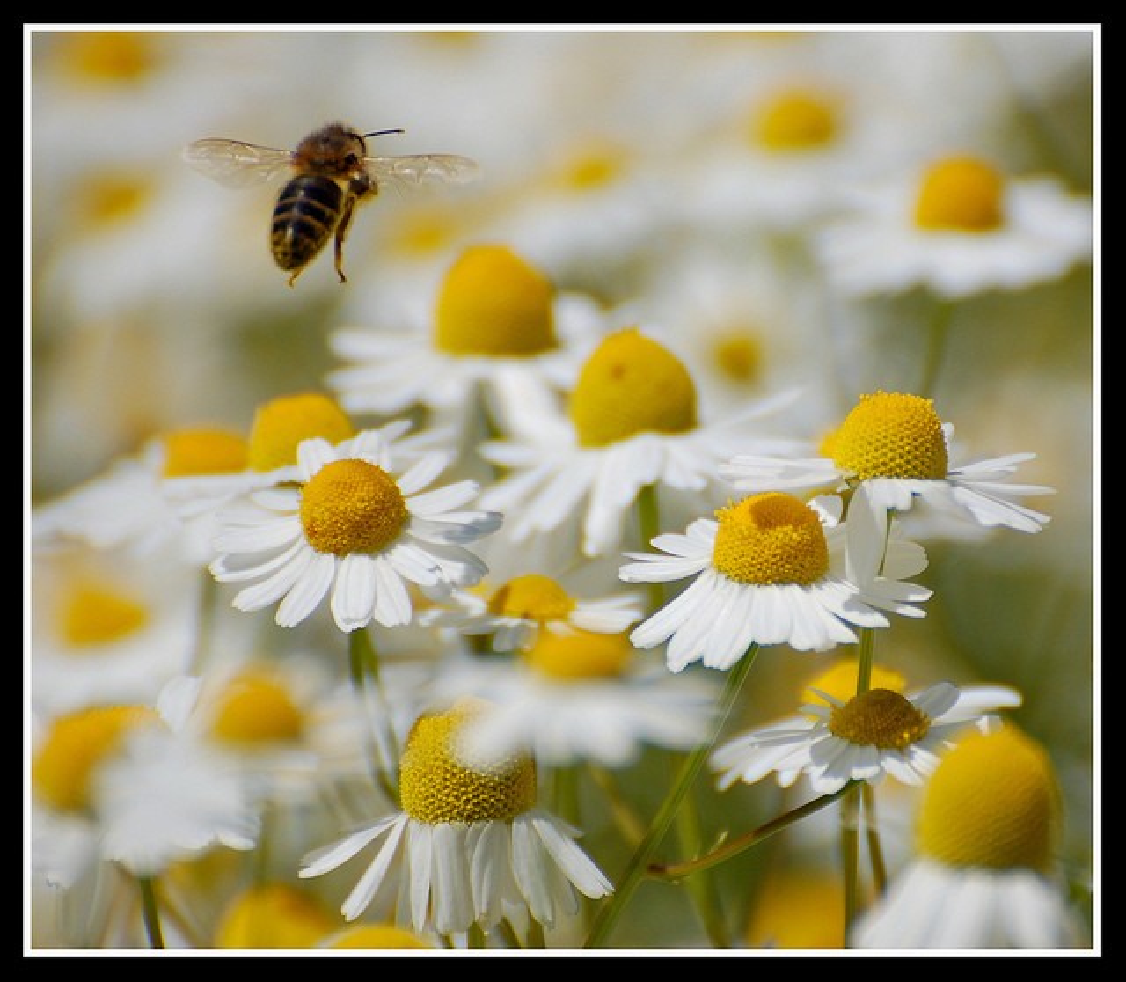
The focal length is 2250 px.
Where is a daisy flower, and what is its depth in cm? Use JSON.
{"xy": [899, 467], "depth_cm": 13.9}
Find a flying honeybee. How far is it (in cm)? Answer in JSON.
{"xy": [321, 183], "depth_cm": 16.4}
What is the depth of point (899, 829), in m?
0.139
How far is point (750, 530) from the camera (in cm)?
13.8
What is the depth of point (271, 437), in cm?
15.9
